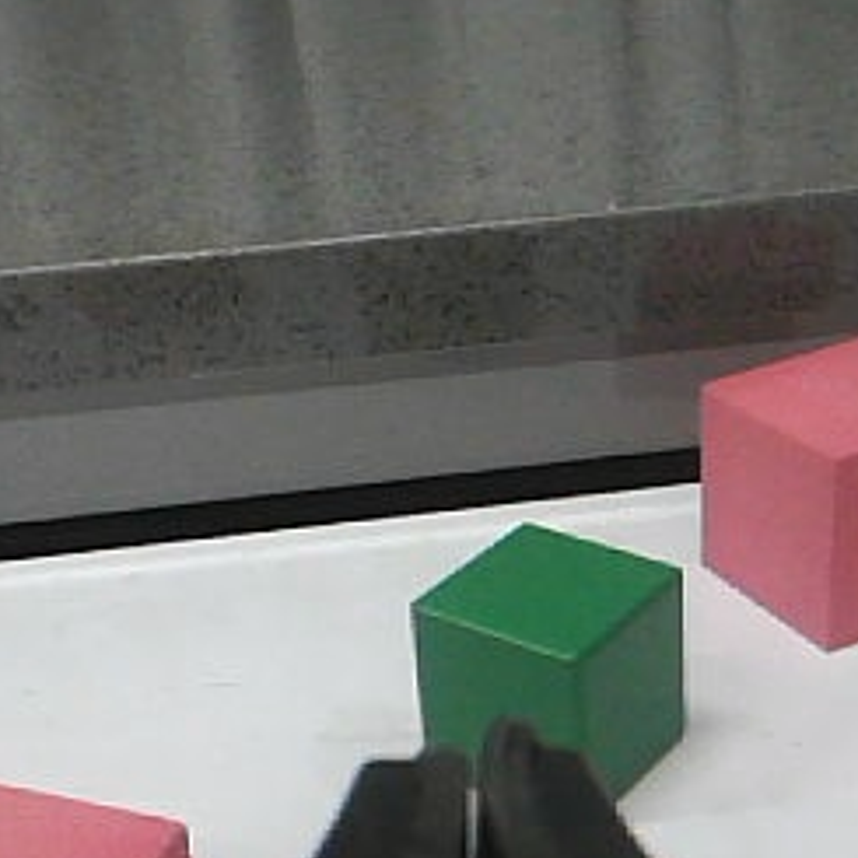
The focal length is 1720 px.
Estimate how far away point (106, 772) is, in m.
0.443
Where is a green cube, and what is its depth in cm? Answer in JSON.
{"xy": [555, 632], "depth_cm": 39.8}
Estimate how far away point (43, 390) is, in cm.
52.4
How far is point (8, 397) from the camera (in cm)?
52.5
